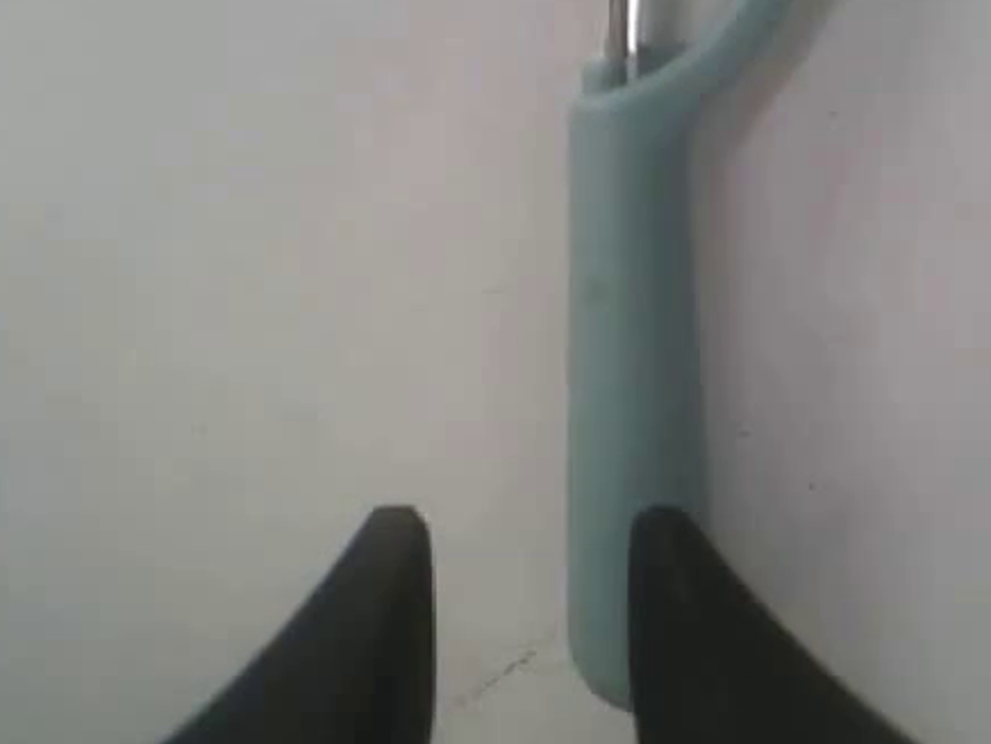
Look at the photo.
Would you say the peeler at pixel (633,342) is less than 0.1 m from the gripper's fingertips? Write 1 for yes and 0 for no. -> 1
